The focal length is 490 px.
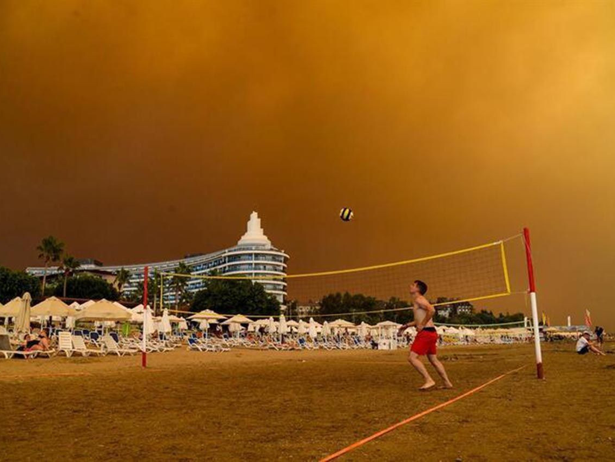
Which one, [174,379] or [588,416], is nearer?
[588,416]

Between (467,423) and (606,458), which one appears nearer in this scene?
(606,458)

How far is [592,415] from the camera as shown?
5.14m

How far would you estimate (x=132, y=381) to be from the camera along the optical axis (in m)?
9.54

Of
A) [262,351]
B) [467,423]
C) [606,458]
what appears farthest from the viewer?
[262,351]

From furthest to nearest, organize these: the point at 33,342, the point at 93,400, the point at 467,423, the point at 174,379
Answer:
the point at 33,342 > the point at 174,379 > the point at 93,400 > the point at 467,423

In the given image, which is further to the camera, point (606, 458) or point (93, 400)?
point (93, 400)

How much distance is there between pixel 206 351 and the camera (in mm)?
25855

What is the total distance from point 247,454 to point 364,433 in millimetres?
1209

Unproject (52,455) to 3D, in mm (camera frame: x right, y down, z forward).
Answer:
(-1979, 1742, 3855)

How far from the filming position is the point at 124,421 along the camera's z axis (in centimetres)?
526

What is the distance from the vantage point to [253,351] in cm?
2913

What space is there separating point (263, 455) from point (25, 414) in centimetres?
354

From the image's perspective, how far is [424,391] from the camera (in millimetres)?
7614

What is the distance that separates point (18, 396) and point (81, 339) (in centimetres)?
1163

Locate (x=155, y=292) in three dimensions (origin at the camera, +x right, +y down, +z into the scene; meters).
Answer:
(-23.63, 9.54, 76.85)

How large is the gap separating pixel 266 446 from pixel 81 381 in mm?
6848

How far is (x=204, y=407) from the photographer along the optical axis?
20.3 feet

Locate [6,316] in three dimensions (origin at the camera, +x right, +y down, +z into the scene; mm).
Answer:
(-17592, 5012, 29080)

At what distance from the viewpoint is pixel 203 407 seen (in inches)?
246

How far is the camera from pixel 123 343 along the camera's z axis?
75.6 feet

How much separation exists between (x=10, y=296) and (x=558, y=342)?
65015mm

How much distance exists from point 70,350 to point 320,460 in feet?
53.8
